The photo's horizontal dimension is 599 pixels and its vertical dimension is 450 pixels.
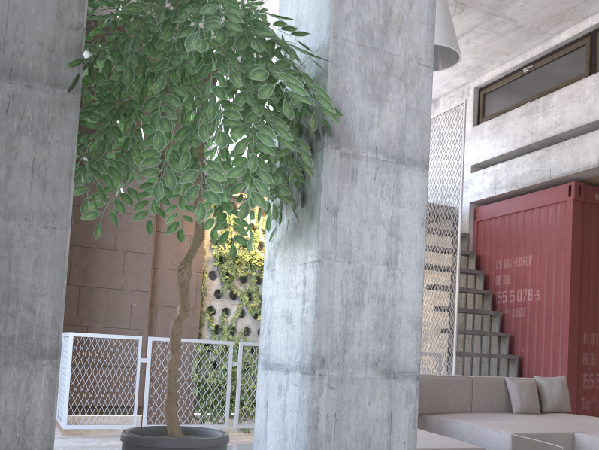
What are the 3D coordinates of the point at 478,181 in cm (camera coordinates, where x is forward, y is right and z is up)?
(966, 261, 62)

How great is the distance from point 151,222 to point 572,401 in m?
6.80

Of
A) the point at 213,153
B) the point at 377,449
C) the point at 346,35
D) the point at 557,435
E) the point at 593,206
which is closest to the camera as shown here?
the point at 377,449

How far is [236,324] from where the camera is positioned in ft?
31.0

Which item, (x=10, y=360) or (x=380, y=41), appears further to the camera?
(x=380, y=41)

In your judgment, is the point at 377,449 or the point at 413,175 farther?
the point at 413,175

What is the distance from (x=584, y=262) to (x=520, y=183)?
55.0 inches

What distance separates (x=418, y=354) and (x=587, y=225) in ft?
22.2

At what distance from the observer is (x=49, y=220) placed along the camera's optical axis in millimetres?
1791

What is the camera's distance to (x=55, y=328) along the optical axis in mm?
1752

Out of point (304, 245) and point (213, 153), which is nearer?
point (304, 245)

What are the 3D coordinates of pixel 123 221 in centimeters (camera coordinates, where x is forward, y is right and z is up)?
(878, -229, 3)

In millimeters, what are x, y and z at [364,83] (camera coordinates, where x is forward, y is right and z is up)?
(2259, 216, 464)

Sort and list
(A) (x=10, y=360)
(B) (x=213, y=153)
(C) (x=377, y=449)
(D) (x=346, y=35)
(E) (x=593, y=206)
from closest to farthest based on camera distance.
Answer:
1. (A) (x=10, y=360)
2. (C) (x=377, y=449)
3. (D) (x=346, y=35)
4. (B) (x=213, y=153)
5. (E) (x=593, y=206)

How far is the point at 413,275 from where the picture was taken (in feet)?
7.32

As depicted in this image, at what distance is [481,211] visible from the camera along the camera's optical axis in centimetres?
964

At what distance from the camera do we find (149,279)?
8.79m

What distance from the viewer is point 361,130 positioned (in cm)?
223

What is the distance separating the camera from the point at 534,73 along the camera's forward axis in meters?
9.07

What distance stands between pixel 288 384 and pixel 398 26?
128 cm

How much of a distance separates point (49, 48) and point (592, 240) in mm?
7659

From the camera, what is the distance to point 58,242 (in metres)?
1.79

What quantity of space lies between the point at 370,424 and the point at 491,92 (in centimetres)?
859
